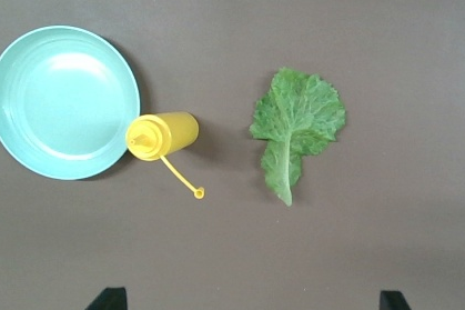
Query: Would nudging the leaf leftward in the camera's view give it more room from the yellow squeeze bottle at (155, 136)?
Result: No
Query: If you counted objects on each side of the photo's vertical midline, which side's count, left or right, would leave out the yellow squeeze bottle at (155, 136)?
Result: Right
